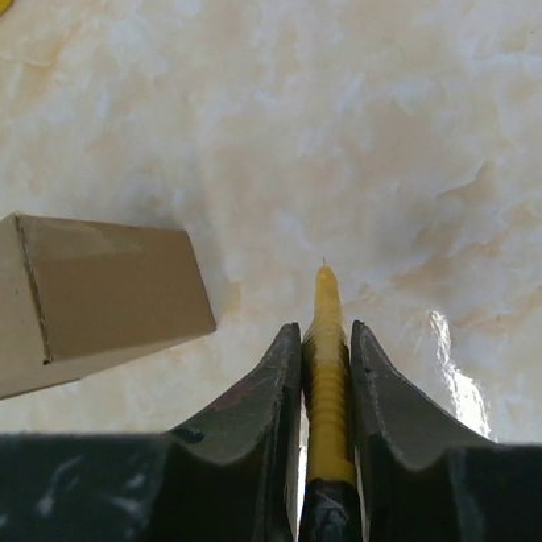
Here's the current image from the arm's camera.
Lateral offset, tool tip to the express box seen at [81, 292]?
Should be 10.6 cm left.
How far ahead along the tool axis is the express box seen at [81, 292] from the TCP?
5.0 cm forward.
